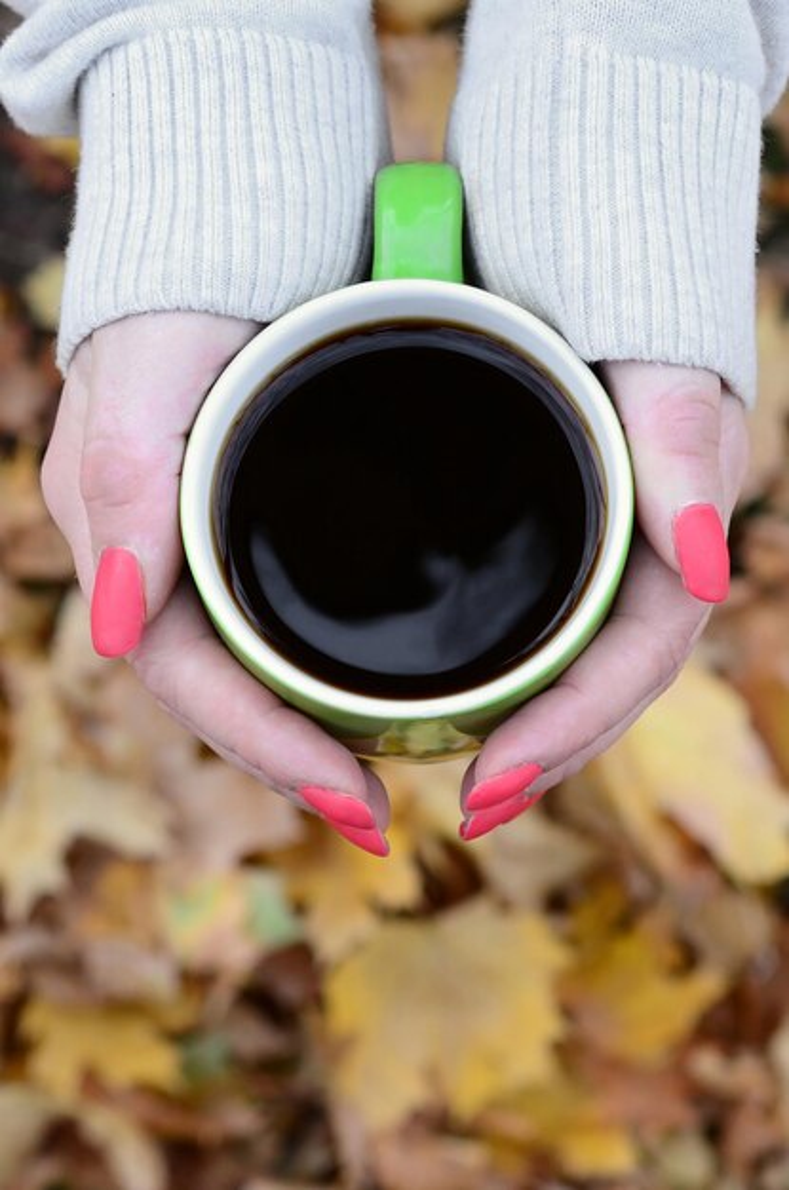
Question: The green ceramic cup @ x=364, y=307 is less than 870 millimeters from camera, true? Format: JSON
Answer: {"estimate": true}

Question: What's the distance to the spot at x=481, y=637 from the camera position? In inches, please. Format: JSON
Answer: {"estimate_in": 16.4}

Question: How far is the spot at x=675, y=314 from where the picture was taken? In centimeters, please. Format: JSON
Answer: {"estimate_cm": 40.5}

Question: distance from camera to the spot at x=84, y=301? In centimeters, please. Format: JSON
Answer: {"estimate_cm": 41.5}

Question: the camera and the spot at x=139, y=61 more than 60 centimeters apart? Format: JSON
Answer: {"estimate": false}

